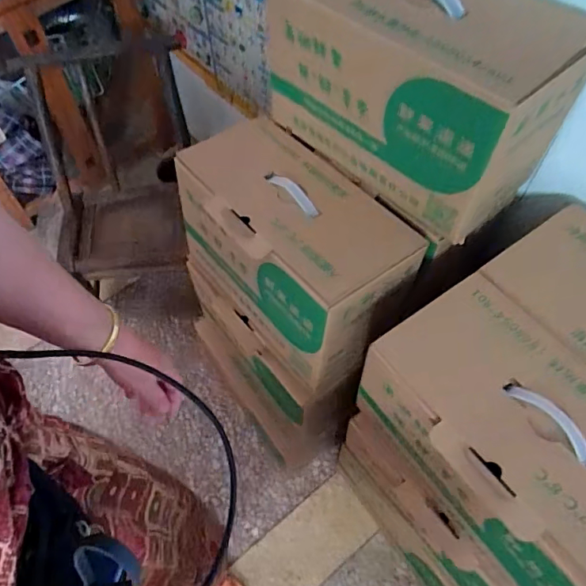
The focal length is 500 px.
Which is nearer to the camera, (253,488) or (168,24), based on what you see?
(253,488)

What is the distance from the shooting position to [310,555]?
1133 mm

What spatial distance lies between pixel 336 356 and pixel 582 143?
1.500 feet

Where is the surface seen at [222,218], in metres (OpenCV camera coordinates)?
(-0.101, -0.107, 0.711)

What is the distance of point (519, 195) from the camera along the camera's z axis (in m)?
0.81

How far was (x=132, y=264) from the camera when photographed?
4.106 ft

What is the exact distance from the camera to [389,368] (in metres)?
0.61

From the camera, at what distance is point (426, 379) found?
1.962ft

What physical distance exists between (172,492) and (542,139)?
2.187 feet

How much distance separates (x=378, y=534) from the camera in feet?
3.72

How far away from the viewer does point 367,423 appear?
31.08 inches

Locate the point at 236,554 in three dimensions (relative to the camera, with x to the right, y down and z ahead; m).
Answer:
(-0.130, 0.595, 1.129)

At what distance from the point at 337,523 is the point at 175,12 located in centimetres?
138.2

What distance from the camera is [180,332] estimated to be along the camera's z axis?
146.0 cm

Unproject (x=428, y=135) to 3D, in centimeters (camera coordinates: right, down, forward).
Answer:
(15.9, -18.6, 60.7)

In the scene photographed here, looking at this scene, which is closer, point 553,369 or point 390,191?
point 553,369

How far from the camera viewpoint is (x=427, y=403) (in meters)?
0.58

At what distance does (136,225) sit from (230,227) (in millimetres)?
644

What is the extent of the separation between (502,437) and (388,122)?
38.7 centimetres

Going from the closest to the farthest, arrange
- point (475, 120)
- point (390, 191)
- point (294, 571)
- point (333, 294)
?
point (475, 120) → point (333, 294) → point (390, 191) → point (294, 571)

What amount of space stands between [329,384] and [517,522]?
347 millimetres

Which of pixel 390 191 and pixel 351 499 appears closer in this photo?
pixel 390 191

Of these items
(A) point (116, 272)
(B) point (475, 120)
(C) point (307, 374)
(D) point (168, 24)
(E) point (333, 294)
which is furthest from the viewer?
(D) point (168, 24)
